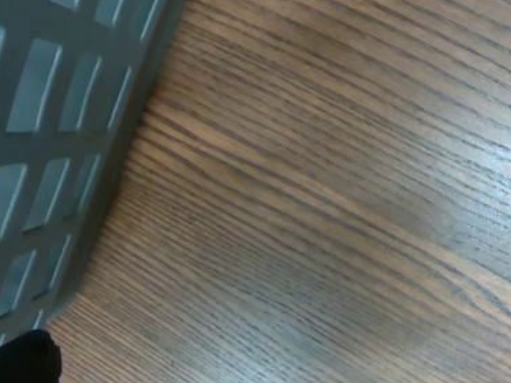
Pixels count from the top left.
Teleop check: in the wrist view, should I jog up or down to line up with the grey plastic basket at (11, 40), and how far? Moving 6.0 cm up aligns it.
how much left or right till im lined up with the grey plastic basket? Estimate: 6.9 cm to the left.
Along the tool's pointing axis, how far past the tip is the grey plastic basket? Approx. 4.4 cm.
